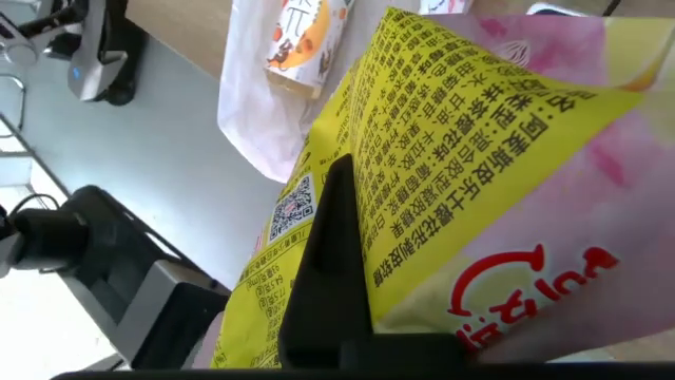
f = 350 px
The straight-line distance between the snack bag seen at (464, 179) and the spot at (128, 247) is 539 mm.
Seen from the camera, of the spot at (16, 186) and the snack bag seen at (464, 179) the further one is the spot at (16, 186).
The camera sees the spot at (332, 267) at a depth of 79 mm.
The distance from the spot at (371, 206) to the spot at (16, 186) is 3320 mm.
